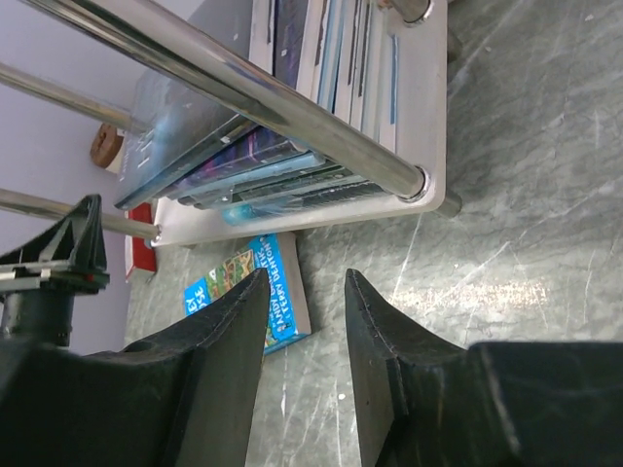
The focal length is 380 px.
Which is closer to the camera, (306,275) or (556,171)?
(556,171)

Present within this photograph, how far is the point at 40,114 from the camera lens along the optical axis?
2.538ft

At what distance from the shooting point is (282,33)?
10.19 inches

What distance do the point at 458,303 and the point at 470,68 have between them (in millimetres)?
217

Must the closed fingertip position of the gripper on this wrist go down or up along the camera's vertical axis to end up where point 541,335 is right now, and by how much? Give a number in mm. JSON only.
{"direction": "down", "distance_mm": 55}

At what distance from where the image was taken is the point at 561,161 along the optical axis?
28.5 cm

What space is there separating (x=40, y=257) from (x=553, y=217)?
0.464 meters

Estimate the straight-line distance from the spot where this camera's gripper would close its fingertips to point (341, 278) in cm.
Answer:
26.5

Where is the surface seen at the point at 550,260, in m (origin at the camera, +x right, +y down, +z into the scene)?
(0.168, 0.021, 0.276)

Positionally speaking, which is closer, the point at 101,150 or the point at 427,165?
the point at 427,165

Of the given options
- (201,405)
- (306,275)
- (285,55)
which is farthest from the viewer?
(306,275)

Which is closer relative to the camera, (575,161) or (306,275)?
(575,161)

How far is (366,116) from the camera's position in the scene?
28.5 cm

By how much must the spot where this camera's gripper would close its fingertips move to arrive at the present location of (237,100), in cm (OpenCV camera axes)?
(-3.4, -8.1, 3.3)

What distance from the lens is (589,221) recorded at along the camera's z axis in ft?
0.866

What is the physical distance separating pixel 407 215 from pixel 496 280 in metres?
0.104

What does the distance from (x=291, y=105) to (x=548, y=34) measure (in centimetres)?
25.3

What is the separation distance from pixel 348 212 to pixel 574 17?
0.237 m

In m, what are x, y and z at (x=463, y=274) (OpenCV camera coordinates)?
(0.121, 0.036, 0.318)

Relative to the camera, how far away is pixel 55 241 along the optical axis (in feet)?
1.256

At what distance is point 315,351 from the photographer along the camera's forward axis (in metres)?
0.413

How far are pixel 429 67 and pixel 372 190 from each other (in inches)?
4.45

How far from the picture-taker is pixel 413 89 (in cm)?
31.6

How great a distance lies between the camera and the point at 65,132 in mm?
801

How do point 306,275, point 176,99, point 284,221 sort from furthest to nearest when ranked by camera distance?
1. point 306,275
2. point 284,221
3. point 176,99

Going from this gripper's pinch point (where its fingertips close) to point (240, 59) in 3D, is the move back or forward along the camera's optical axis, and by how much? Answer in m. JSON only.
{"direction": "forward", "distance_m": 0.027}

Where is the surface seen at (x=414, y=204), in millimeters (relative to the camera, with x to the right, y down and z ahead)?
(72, -20, 290)
